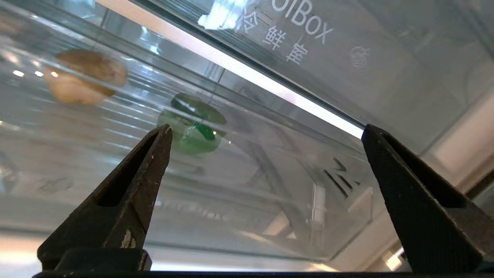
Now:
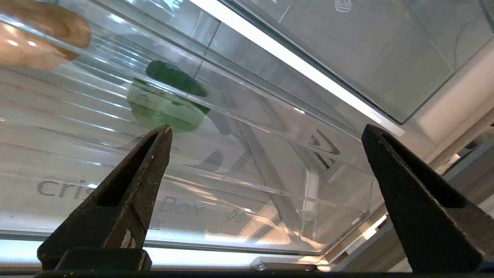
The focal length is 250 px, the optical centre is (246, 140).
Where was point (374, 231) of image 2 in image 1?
[398, 261]
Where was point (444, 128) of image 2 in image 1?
[461, 159]
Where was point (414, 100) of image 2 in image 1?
[429, 133]
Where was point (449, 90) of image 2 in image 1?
[463, 123]
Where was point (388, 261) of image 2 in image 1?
out of view
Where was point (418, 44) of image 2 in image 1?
[429, 85]
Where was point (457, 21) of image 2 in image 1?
[465, 62]
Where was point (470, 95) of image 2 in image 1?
[484, 127]
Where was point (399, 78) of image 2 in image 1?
[413, 115]
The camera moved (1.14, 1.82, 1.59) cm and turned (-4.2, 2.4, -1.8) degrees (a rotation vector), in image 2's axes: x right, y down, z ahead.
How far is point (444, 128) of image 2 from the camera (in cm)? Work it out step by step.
In image 1: (461, 159)
Lens distortion: too large to triangulate
Estimated depth ≈ 23.3 cm
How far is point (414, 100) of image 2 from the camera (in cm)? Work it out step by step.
In image 1: (429, 133)
Lens distortion: small
Corrected for the turn = (429, 133) rotated by (4.2, -2.4, 1.8) degrees = (414, 121)
Parallax in y = 121 − 100 = 21 px
Pixels from centre = 121 − 140 = -19 px
Depth = (focal length × move down − pixels from centre × move ahead) ÷ parallax = (250 × 1.82 − (-19) × 1.59) ÷ 21 = (455 − (-30.21)) ÷ 21 = 485.21 ÷ 21 = 23.1 cm
